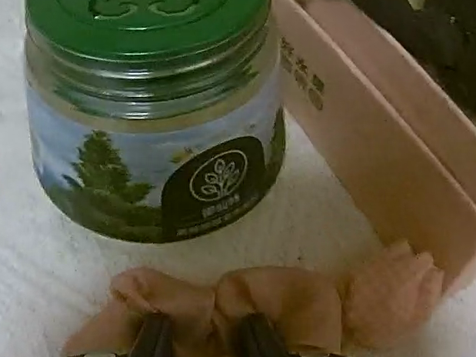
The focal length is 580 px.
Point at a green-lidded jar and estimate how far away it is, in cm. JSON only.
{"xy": [153, 68], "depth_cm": 13.2}
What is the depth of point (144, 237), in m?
0.171
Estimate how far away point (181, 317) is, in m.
0.155
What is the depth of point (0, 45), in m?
0.241
